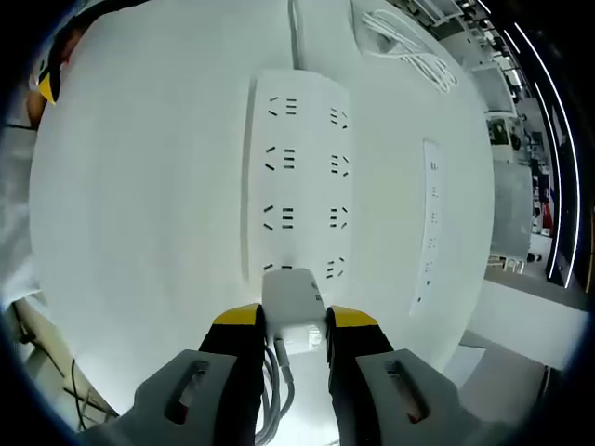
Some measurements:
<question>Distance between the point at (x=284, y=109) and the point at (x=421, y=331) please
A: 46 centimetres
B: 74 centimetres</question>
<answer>A</answer>
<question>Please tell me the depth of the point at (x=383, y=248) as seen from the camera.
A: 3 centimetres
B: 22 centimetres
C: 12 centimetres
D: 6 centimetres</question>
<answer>B</answer>
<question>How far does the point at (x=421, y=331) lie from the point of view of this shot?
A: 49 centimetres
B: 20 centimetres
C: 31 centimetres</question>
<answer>C</answer>
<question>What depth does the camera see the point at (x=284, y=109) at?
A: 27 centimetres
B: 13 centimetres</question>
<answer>B</answer>
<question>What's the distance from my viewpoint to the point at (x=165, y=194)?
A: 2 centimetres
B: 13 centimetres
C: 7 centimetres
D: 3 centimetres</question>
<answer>B</answer>
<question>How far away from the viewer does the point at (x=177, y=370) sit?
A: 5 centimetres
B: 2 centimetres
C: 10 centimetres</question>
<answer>A</answer>
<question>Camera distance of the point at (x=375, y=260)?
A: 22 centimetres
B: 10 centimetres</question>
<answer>A</answer>
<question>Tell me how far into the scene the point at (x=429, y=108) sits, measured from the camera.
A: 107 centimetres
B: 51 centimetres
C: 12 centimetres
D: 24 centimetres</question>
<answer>D</answer>
